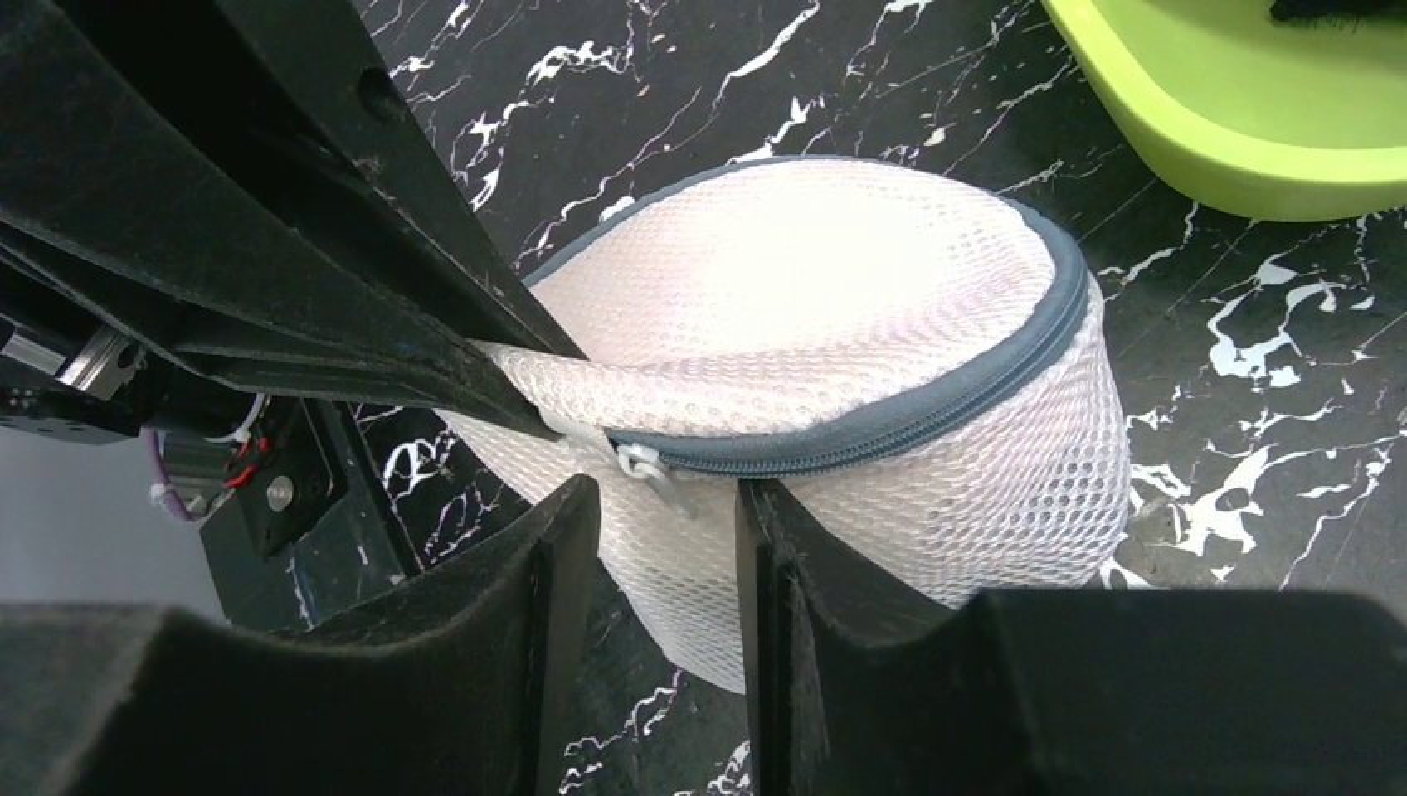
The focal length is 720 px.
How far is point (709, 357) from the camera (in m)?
0.16
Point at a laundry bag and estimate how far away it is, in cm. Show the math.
Pixel: (828, 314)
Opposite edges: (523, 494), (1100, 313)
Span in the image = √((1100 − 523)² + (494 − 313)²) = 605 px
Physical span ≈ 13.8 cm
Depth = focal length × physical span ÷ span in the image = 720 × 13.8 ÷ 605 = 16.4 cm
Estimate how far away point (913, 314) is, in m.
0.16
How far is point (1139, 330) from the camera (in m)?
0.24
